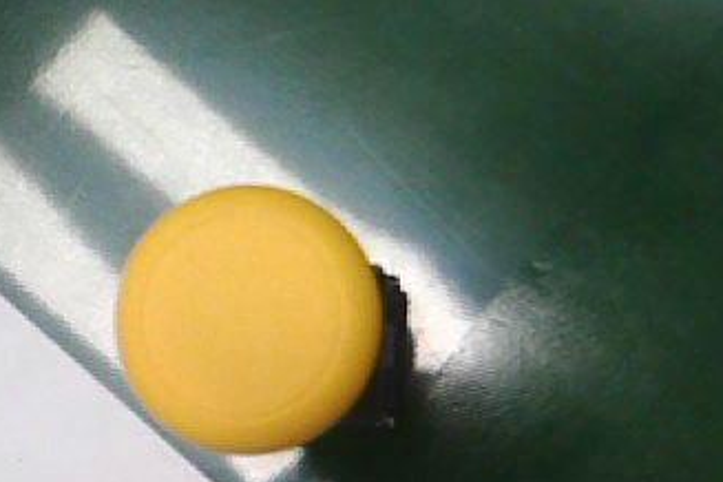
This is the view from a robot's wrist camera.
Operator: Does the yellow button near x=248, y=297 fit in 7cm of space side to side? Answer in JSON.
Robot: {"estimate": true}
